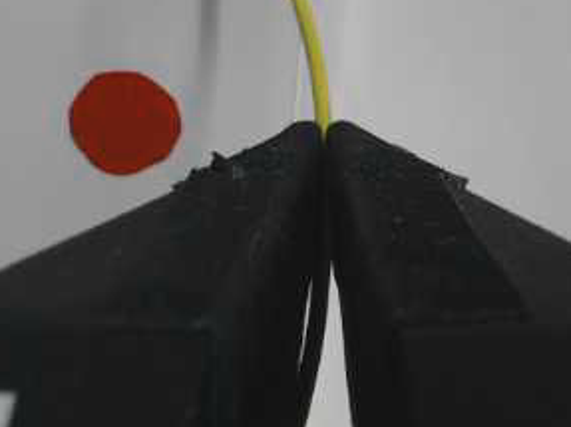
* **the spot at [197, 34] distance from lens:** 7.3 inches
* **distance to the spot at [446, 72] minus distance to the spot at [546, 288]:** 4.4 inches
* **foreground pick, the spot at [223, 267] vs the spot at [223, 94]:** the spot at [223, 267]
* **estimated depth of the spot at [158, 118]:** 7.5 inches
* **the spot at [215, 118] / the spot at [158, 118] distance:** 0.3 inches
* **the spot at [215, 118] observed depth:** 7.5 inches
* **3D dist the spot at [223, 94] to the spot at [223, 267]:** 4.0 inches
